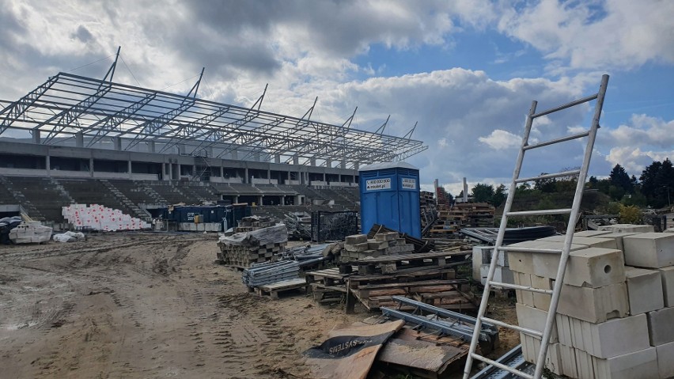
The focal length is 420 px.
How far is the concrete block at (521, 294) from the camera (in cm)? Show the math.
Edges: (521, 272), (525, 304)
Real size ≈ 30.0 cm
Apparent size = √((525 − 521)² + (304 − 272)²) = 32 px
Distance from the camera = focal length × real size / apparent size = 420 × 30.0 / 32 = 393.8 cm
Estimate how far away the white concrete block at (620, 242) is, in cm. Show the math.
Edges: (597, 237), (639, 233)
Real size ≈ 37.6 cm
Apparent size = √((639 − 597)² + (237 − 233)²) = 42 px
Distance from the camera = focal length × real size / apparent size = 420 × 37.6 / 42 = 376.0 cm
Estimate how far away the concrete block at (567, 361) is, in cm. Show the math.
Edges: (566, 345), (570, 377)
Real size ≈ 26.9 cm
Apparent size = √((570 − 566)² + (377 − 345)²) = 32 px
Distance from the camera = focal length × real size / apparent size = 420 × 26.9 / 32 = 353.1 cm
